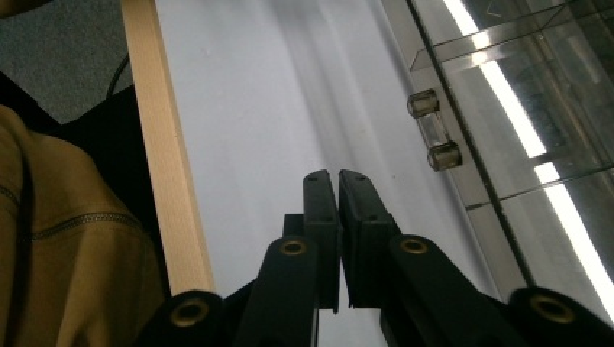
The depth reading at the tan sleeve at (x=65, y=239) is 23 centimetres.
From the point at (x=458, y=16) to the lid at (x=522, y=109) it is 8 centimetres.
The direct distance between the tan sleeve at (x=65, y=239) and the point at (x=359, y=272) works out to 25 centimetres.
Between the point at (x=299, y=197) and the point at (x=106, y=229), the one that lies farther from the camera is the point at (x=106, y=229).
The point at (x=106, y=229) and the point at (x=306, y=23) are 22 centimetres apart.
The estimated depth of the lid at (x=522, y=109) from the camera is 21 centimetres.
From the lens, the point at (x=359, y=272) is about 8 centimetres away.
